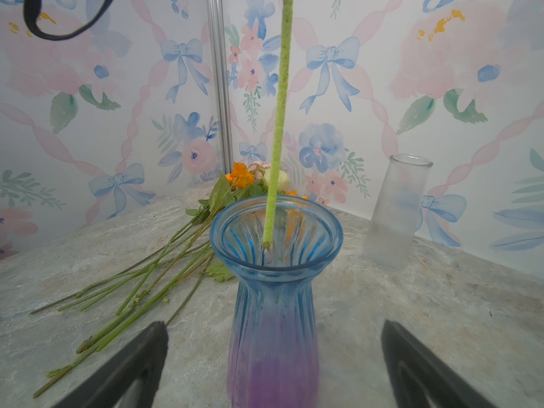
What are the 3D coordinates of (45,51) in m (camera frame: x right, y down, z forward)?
(-0.472, -0.300, 0.481)

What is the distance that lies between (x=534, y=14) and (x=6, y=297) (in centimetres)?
98.0

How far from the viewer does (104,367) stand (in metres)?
0.07

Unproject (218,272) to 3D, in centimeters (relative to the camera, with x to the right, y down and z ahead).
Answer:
(-10.3, 12.2, 43.6)

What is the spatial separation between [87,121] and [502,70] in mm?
881

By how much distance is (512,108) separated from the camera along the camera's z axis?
1.348 feet

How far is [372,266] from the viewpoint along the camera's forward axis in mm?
463

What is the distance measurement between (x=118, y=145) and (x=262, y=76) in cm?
46.0

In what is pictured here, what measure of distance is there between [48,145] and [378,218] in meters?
0.74

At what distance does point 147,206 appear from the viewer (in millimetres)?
675

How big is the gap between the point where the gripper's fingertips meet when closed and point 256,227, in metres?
0.12

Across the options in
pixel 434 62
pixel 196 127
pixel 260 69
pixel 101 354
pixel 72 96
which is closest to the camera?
pixel 101 354

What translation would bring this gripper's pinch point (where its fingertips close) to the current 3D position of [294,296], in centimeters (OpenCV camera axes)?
(1.7, 1.3, 7.4)

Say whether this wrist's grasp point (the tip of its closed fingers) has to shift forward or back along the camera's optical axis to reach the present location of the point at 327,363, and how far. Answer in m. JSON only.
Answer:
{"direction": "forward", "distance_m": 0.209}

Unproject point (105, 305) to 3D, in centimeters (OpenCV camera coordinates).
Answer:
(-27.6, 15.8, 38.3)

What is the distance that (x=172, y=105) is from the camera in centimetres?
72.3

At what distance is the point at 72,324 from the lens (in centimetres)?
35.3

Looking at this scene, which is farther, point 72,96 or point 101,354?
point 72,96

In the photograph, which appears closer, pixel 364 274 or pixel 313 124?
pixel 364 274

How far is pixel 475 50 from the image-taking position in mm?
417

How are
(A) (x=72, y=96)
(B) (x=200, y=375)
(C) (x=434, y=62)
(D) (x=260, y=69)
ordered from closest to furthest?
(B) (x=200, y=375) < (C) (x=434, y=62) < (A) (x=72, y=96) < (D) (x=260, y=69)

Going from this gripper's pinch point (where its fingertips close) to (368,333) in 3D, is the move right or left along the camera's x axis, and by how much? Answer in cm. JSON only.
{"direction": "right", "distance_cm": 14.4}

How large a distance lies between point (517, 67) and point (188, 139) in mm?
823

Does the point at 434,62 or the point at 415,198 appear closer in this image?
the point at 415,198

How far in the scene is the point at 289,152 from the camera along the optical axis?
0.75 metres

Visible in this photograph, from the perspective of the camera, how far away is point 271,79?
0.71 meters

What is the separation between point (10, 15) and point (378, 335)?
32.92 inches
